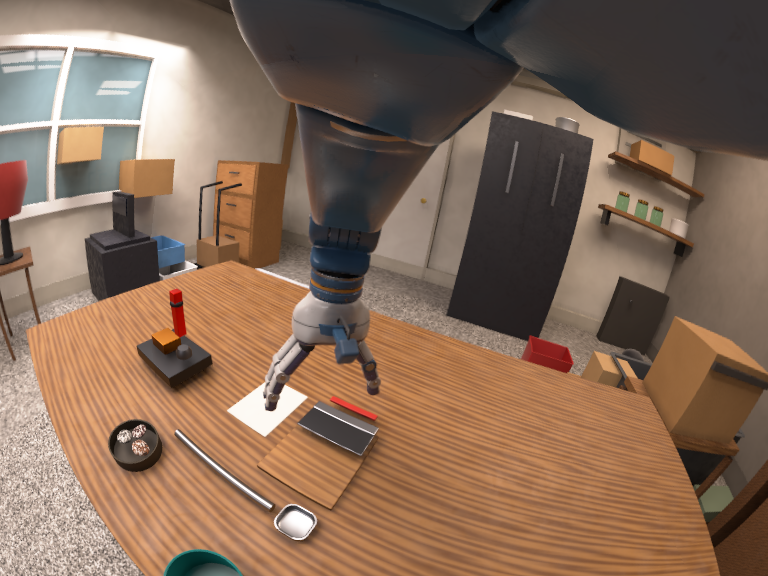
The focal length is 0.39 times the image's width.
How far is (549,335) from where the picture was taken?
9.857 ft

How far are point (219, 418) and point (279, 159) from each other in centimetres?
456.8

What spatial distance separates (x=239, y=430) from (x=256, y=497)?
0.15 metres

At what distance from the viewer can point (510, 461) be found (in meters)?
0.48

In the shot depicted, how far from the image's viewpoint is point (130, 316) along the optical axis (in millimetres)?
662

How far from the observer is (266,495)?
0.35m

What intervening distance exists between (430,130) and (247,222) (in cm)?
343.9

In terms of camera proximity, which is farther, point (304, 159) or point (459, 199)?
point (459, 199)

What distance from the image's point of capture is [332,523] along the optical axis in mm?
331

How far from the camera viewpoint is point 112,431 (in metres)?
0.32

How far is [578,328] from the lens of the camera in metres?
3.35

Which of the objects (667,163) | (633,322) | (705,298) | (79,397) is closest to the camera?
(79,397)

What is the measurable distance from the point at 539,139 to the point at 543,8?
116.01 inches

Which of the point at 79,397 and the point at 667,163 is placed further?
the point at 667,163

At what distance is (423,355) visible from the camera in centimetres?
81.6

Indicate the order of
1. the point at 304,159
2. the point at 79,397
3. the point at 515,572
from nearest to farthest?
the point at 304,159, the point at 515,572, the point at 79,397

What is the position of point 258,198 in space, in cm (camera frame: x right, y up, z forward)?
(-138.3, 98.7, 299.8)

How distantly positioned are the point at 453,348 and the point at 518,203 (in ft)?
6.99

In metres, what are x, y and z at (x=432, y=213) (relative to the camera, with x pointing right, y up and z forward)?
(0.624, 0.959, 3.734)

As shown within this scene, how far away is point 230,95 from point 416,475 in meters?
4.20

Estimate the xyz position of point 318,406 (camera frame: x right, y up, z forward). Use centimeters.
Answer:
(-12.5, -22.6, 53.1)

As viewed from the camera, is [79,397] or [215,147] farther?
[215,147]

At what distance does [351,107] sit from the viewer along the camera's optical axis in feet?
0.25
